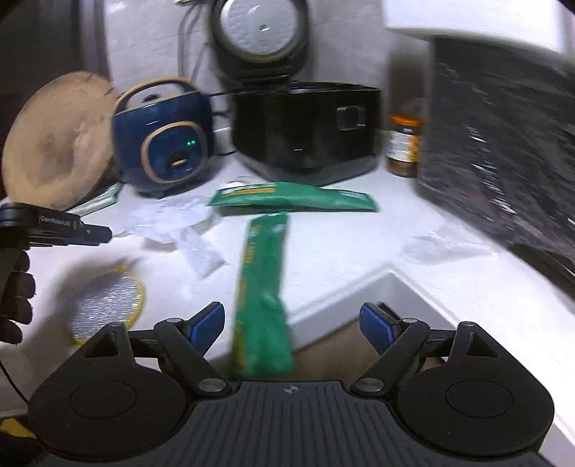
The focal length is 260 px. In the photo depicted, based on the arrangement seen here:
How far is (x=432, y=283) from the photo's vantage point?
0.844ft

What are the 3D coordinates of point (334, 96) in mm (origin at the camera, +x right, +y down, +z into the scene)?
(64, -218, 357)

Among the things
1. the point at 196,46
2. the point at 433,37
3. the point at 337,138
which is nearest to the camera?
the point at 433,37

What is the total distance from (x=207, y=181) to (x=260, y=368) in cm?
41.3

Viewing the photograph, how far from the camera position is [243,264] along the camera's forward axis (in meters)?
0.282

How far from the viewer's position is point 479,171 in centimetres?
27.7

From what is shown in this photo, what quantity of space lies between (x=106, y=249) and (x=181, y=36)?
531mm

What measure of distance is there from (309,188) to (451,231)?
21.5cm

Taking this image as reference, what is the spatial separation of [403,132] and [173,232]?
0.415 metres

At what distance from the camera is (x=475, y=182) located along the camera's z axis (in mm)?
289

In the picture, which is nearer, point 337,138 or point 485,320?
point 485,320

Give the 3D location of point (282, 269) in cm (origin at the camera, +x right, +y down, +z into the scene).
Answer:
(-0.9, 2.9, 29.2)

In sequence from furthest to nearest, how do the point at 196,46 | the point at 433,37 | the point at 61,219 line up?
the point at 196,46, the point at 433,37, the point at 61,219

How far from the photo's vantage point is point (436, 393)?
49mm

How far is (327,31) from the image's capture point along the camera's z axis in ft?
1.809

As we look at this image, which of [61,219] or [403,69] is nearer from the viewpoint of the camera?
[61,219]

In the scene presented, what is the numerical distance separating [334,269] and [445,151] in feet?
0.758

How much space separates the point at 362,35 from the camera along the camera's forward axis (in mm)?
469

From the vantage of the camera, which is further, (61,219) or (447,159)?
(447,159)

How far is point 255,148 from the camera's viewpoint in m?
0.462

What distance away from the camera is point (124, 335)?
0.235ft

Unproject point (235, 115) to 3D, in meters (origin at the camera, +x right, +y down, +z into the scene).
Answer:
(-0.112, -0.255, 0.489)

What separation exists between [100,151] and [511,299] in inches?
30.06
